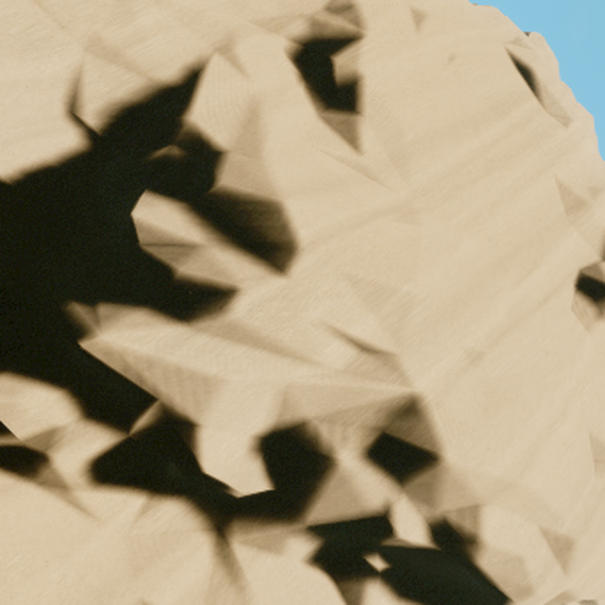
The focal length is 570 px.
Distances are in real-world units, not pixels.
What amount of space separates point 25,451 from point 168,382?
1.67 meters

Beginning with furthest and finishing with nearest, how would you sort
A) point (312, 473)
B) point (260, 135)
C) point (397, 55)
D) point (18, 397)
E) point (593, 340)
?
point (593, 340) > point (397, 55) > point (260, 135) > point (312, 473) > point (18, 397)

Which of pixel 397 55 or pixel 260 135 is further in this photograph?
pixel 397 55

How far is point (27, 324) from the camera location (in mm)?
6488

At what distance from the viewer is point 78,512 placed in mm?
6572

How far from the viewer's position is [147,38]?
724 cm

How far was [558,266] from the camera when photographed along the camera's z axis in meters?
9.10

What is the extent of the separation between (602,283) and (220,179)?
22.7 ft

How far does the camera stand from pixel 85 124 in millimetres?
7175

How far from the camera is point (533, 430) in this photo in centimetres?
700

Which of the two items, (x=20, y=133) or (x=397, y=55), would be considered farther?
(x=397, y=55)

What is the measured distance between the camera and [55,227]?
23.4 ft

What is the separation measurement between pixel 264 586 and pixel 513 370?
408 centimetres

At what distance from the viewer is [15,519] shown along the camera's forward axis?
20.4ft

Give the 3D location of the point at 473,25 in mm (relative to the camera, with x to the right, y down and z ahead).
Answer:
(3077, -4981, 9585)

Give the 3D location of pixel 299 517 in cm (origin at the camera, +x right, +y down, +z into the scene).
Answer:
(1, 249, 682)

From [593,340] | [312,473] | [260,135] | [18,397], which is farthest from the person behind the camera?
[593,340]

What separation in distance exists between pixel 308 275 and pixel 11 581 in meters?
4.16

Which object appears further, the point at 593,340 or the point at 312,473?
the point at 593,340

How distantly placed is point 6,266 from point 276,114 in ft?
11.9

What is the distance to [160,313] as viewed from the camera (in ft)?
20.0

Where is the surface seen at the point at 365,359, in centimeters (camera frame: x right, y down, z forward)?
(75, 65, 653)

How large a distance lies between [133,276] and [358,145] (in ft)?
11.3
